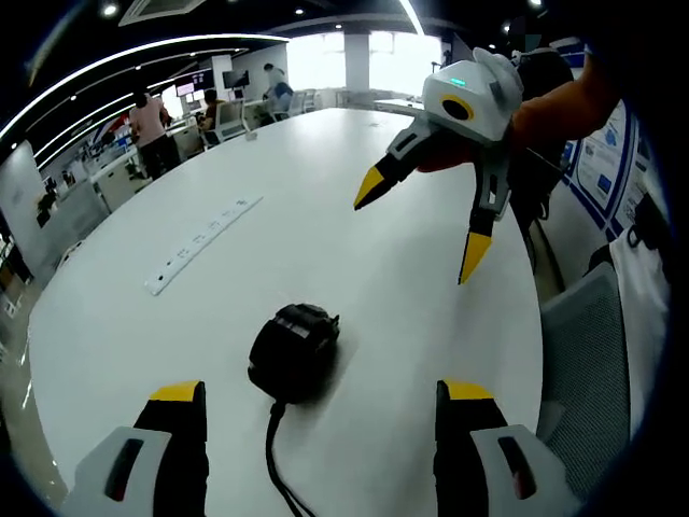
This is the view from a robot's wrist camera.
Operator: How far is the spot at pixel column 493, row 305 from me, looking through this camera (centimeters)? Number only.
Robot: 26.3
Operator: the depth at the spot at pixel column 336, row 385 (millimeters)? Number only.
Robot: 210
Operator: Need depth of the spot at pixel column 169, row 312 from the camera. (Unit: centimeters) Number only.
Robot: 26.4
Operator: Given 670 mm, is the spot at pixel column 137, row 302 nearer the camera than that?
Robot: yes
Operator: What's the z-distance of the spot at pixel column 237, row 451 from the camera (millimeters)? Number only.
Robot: 158
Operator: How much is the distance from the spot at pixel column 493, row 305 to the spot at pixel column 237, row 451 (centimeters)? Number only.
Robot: 36.3
